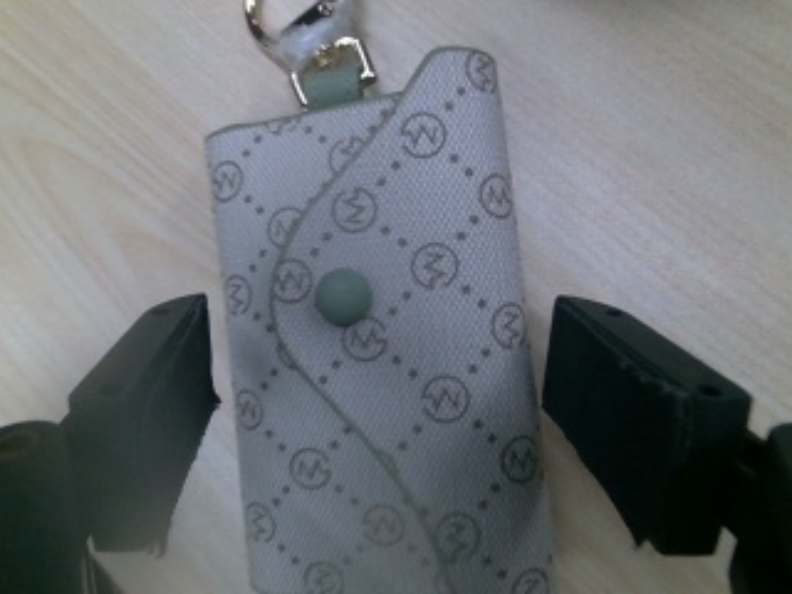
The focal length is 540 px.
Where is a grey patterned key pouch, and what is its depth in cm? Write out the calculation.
Location: (394, 493)
Opposite edges: (231, 346), (522, 316)
Size in pixels = √((522 - 231)² + (346 - 316)²) = 293 px
Real size ≈ 5.9 cm
Distance = focal length · real size / size in pixels = 540 · 5.9 / 293 = 10.9 cm
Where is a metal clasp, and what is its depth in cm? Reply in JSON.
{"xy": [325, 53], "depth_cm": 11.9}
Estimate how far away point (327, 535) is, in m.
0.108
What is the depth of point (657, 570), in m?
0.113
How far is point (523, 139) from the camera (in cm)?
11.8
